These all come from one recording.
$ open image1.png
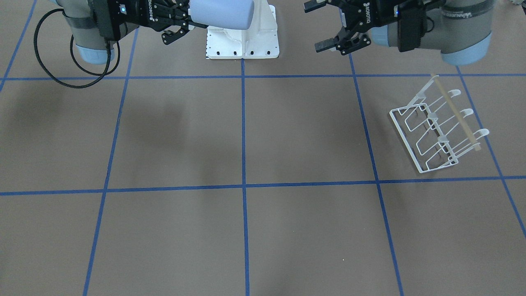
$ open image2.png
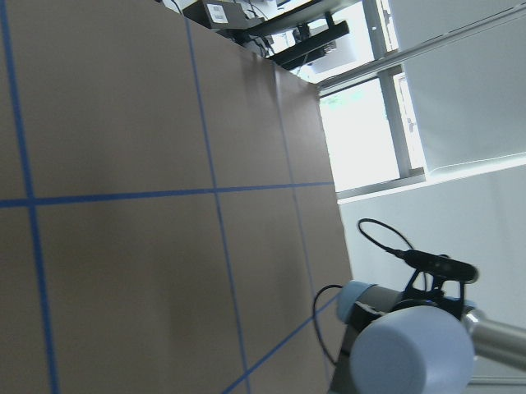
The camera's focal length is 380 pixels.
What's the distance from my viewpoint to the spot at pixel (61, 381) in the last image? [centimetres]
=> 46.6
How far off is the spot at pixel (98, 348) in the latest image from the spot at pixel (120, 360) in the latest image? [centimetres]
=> 4.1
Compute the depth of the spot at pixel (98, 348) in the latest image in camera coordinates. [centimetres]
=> 51.5
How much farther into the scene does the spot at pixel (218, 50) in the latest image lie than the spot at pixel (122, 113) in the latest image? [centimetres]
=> 28.0
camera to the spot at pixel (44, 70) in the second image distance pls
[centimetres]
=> 52.9
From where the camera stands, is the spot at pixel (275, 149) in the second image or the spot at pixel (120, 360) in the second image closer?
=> spot at pixel (120, 360) in the second image
